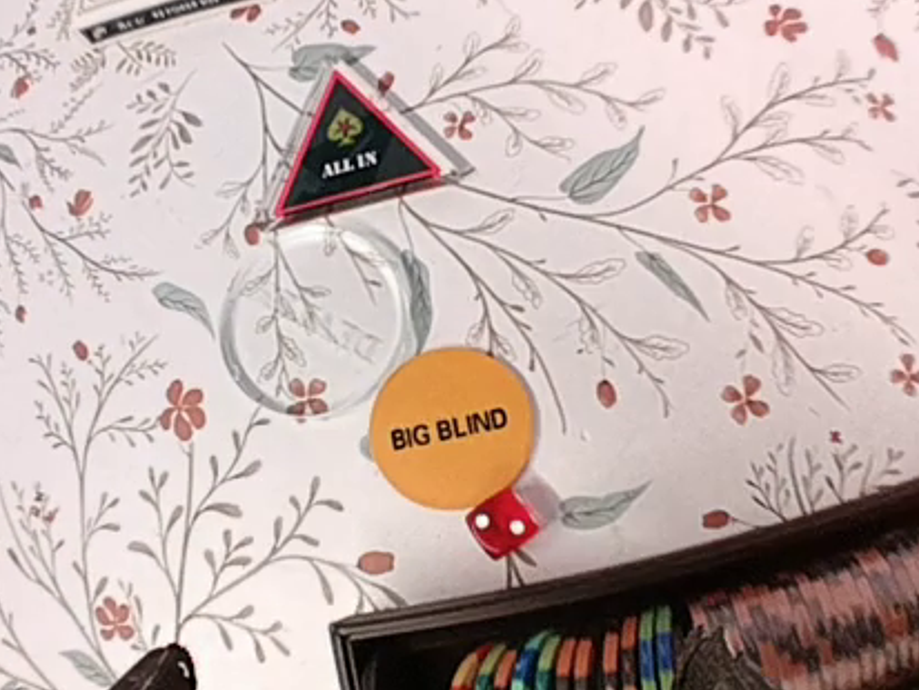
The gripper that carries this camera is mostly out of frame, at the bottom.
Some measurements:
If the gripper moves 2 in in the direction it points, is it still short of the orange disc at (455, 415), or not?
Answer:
Yes.
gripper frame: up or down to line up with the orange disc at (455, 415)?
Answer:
Down.
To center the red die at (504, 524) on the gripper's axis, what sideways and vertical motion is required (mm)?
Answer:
Right 21 mm; down 60 mm.
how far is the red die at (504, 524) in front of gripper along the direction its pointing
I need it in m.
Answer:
About 0.099 m.
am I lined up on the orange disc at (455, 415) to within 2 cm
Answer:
No.
